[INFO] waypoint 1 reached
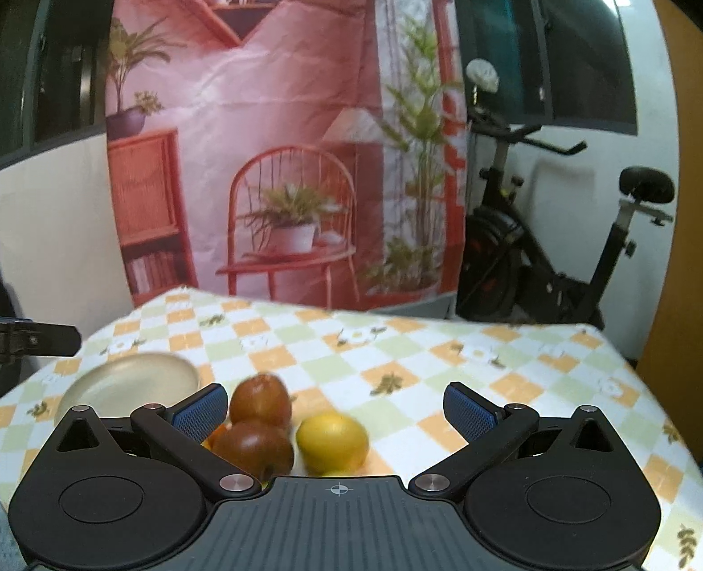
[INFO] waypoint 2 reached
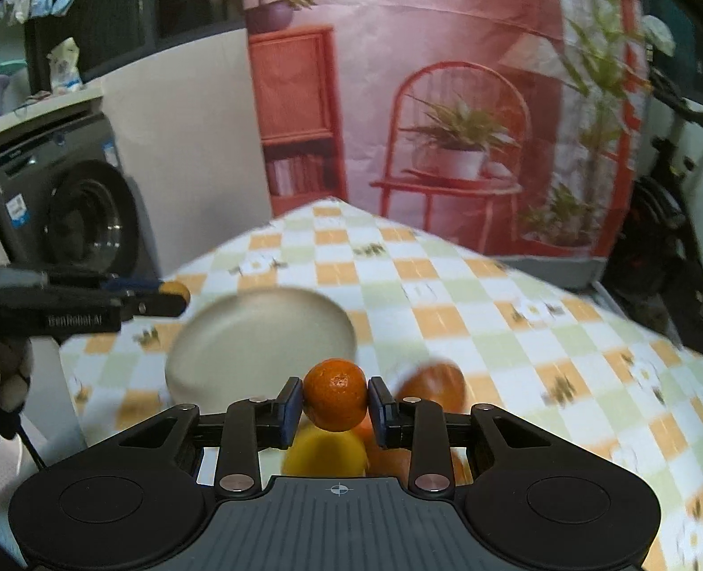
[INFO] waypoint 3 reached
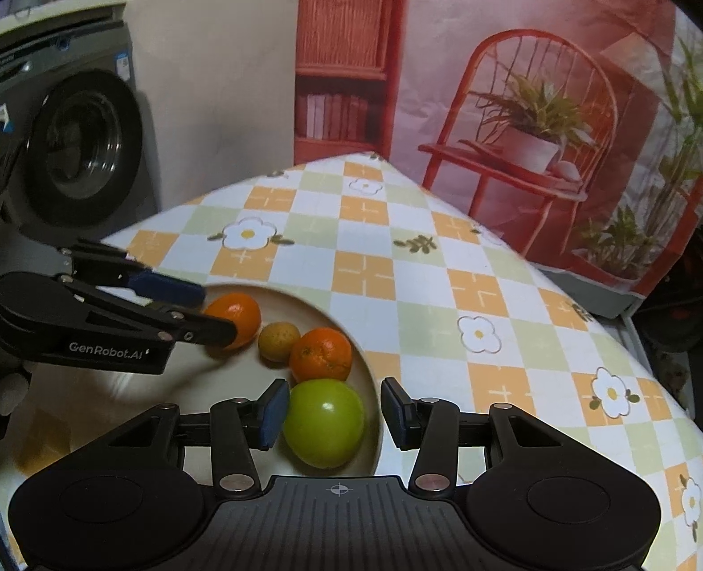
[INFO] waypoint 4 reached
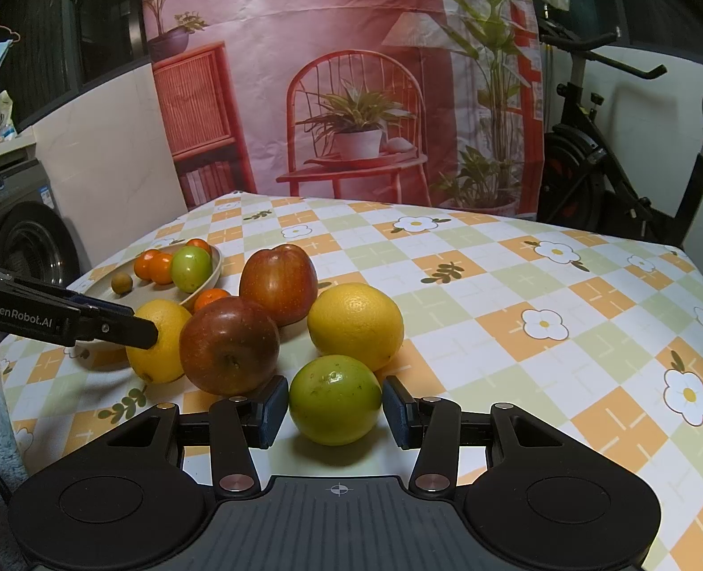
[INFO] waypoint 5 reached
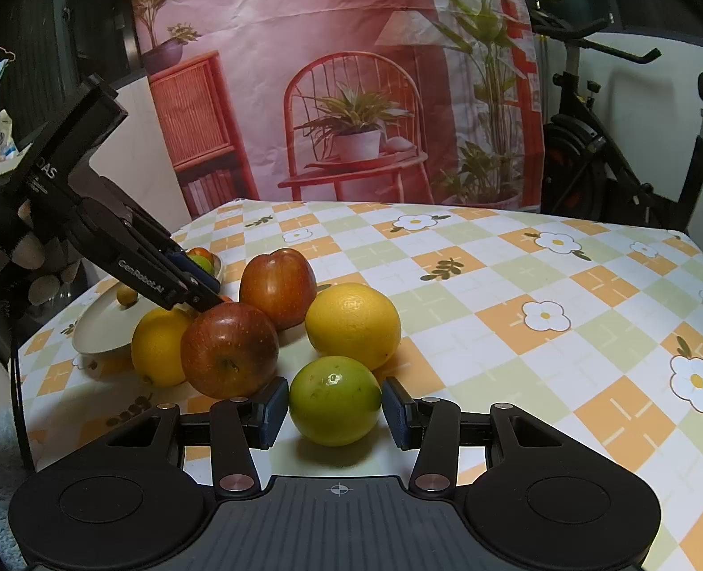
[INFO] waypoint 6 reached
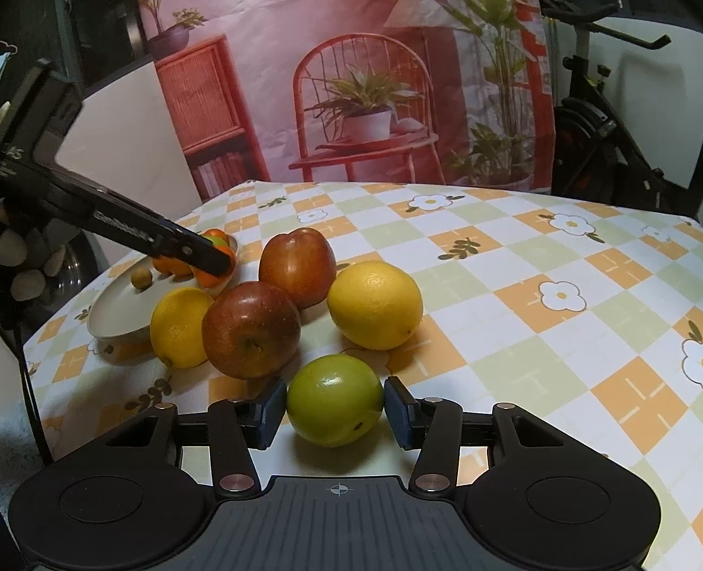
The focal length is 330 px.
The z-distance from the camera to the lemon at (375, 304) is 0.186m.
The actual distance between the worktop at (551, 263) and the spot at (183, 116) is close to 0.907m.
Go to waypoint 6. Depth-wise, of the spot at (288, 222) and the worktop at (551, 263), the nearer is the worktop at (551, 263).
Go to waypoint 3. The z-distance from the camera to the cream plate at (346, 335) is 0.213m.
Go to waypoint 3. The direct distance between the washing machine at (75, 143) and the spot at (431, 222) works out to 1.127m.
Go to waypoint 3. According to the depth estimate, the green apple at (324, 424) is 0.150m from the camera.
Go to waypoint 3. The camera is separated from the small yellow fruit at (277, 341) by 0.207m.
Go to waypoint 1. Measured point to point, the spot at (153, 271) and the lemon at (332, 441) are 0.828m apart.
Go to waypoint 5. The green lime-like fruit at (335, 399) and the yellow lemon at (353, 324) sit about 0.061m from each other.
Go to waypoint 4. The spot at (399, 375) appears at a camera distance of 0.205m.
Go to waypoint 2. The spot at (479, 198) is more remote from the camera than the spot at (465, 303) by 0.507m.
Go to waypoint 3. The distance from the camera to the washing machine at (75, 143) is 0.731m.
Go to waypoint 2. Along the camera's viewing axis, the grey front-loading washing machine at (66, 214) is 0.799m out.
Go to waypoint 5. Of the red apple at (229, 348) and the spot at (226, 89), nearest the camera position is the red apple at (229, 348).
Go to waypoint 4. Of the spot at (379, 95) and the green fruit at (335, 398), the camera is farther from the spot at (379, 95).
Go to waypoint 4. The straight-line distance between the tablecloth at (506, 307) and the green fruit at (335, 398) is 0.182m.
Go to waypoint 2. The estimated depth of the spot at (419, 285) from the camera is 0.433m.
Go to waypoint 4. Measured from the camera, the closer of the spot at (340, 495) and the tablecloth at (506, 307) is the spot at (340, 495).
